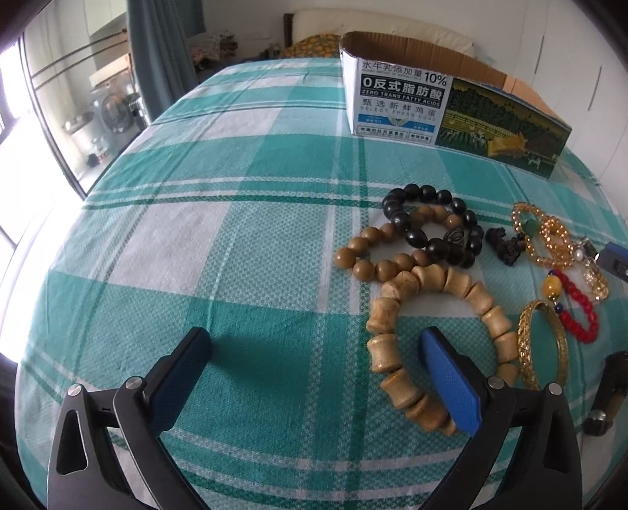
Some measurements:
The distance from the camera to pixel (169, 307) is 0.118m.
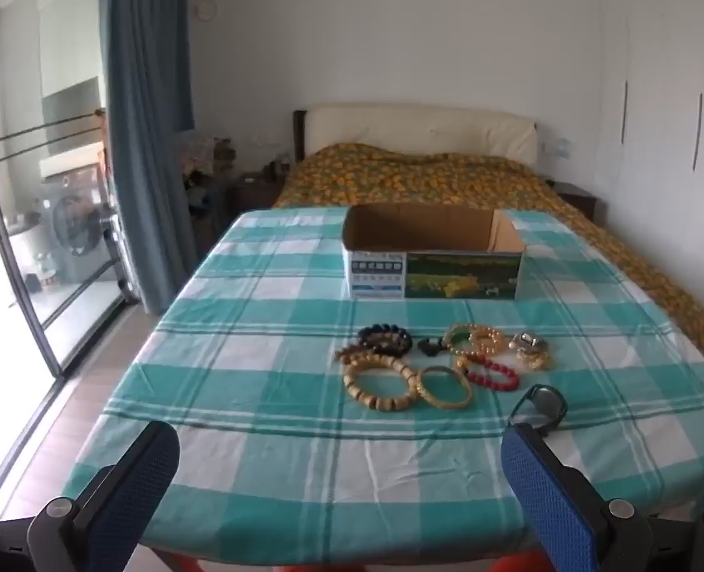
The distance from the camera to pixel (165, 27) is 1.877m.
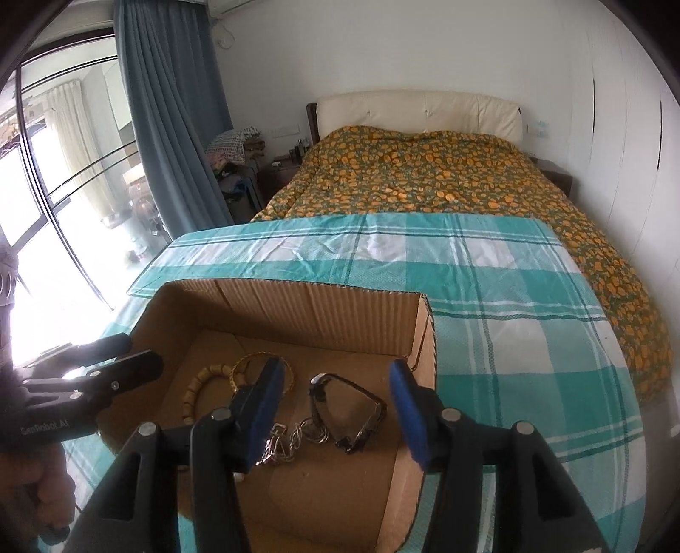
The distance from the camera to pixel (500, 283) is 0.297m.
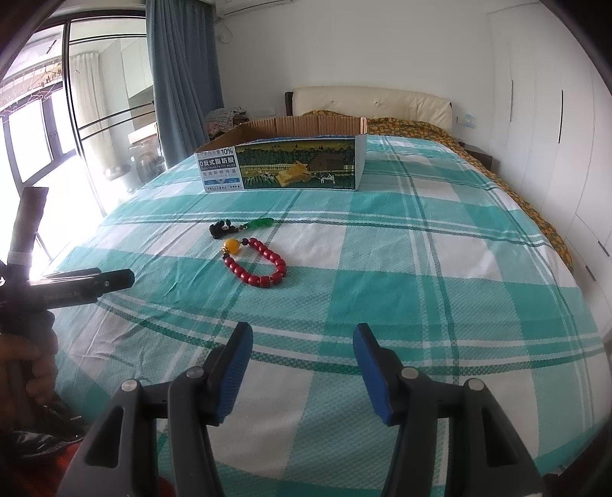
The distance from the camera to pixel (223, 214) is 0.313m.
